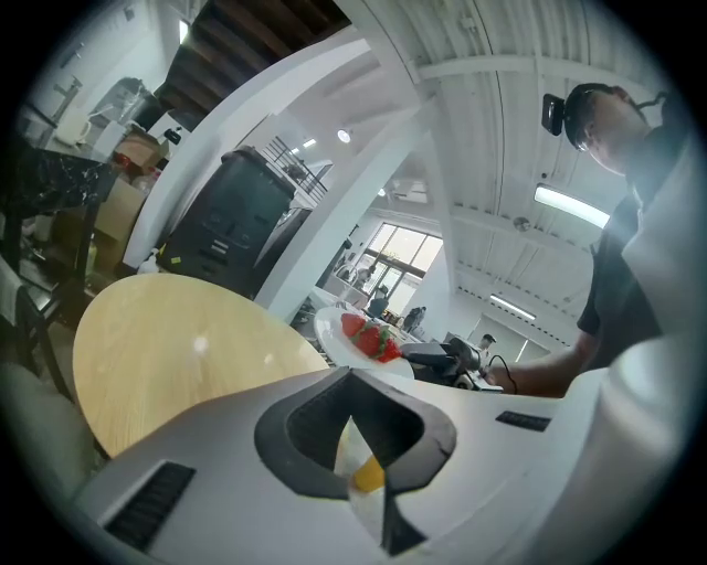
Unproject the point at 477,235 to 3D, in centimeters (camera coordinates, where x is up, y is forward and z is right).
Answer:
(76.3, 226.3, 198.7)

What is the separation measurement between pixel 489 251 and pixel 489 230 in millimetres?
747

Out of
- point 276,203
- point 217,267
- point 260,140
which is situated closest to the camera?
point 217,267

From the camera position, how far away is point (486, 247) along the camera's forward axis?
236.2 cm

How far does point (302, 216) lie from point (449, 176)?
5.810 feet

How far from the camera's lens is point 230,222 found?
0.817 m

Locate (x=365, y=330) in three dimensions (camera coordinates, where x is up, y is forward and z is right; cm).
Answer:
(-6.0, 20.6, 1.4)

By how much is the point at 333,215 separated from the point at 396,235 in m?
5.098

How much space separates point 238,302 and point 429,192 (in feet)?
18.763

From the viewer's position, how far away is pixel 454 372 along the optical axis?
23.1 centimetres

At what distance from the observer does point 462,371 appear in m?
0.221

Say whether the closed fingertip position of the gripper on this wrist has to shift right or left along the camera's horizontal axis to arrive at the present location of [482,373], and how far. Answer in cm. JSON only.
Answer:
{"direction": "right", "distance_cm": 20.2}

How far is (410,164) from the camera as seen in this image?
3.969 m

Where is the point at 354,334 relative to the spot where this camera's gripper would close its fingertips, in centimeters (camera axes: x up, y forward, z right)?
(-1.3, 9.7, -0.8)

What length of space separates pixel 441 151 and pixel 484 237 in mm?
1587

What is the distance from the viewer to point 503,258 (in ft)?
7.453

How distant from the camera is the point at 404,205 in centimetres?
554.5

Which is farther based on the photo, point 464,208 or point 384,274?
point 384,274

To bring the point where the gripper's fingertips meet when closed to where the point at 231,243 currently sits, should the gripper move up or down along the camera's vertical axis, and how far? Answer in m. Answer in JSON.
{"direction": "up", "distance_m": 0.296}

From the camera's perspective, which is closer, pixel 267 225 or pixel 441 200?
pixel 267 225

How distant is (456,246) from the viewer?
285.7 centimetres

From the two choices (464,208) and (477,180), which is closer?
(477,180)

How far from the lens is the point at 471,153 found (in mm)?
1240

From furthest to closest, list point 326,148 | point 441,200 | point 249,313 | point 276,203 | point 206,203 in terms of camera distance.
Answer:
point 326,148 → point 441,200 → point 276,203 → point 206,203 → point 249,313

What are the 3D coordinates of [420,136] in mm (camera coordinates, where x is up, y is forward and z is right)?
(1188, 1033, 536)

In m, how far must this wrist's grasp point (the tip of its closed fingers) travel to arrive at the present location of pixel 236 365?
0.290

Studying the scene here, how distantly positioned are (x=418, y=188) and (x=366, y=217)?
2.300 m
